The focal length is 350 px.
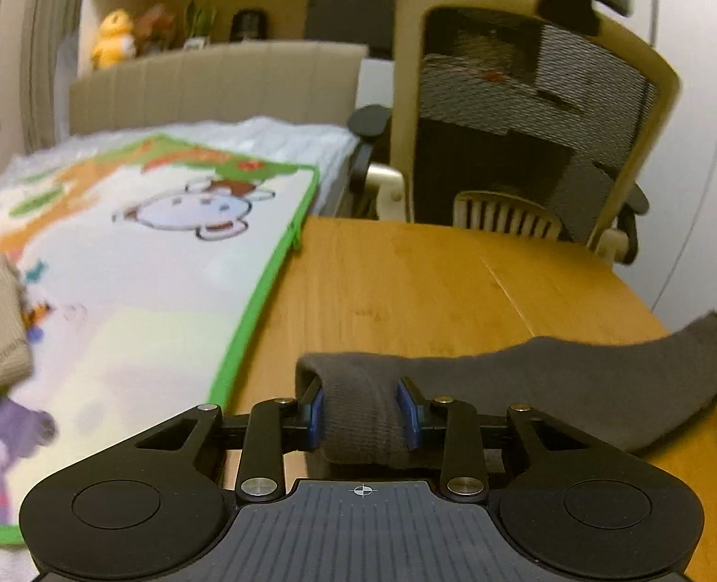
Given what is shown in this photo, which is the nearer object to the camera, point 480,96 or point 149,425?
point 149,425

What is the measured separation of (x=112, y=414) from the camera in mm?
173

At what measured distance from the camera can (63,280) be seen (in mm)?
277

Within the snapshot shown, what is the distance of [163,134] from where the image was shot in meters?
0.791

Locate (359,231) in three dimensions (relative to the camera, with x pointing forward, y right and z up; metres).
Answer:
(0.439, 0.001, 0.076)

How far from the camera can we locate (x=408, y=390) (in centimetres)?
12.3

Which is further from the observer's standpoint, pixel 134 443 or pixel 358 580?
pixel 134 443

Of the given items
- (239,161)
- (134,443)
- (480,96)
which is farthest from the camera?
(239,161)

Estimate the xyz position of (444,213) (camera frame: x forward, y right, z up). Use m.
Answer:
(0.572, 0.145, 0.132)

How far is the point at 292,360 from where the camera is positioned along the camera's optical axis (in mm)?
254

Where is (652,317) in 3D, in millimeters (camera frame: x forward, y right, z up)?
(368, 422, -35)

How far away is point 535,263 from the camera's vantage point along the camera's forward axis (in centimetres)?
43.7

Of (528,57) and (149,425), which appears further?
(528,57)

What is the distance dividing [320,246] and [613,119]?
0.484 m

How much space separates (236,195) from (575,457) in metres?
0.514

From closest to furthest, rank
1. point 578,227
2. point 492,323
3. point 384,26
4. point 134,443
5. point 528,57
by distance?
point 134,443 < point 492,323 < point 528,57 < point 578,227 < point 384,26

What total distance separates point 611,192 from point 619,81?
207 mm

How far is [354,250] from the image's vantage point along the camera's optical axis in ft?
1.308

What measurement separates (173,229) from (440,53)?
426mm

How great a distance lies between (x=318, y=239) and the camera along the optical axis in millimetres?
408

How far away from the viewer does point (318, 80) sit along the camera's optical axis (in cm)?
106.7

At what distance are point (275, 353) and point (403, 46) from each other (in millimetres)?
450

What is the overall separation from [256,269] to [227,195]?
23.9 cm
